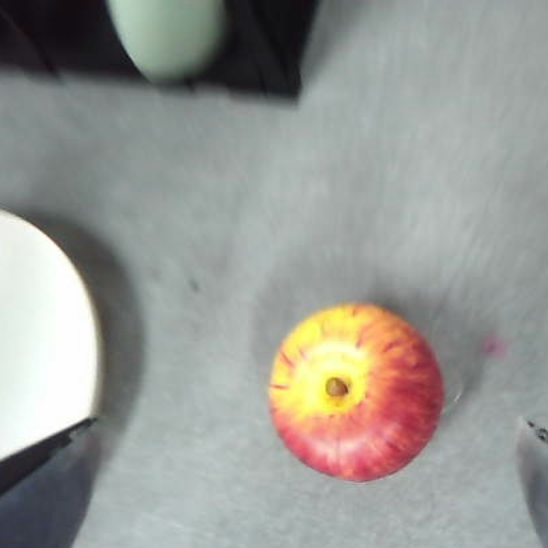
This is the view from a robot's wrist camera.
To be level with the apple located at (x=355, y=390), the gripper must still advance 8.9 cm.
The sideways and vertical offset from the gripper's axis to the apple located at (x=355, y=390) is 1.3 cm to the right and 3.6 cm down.
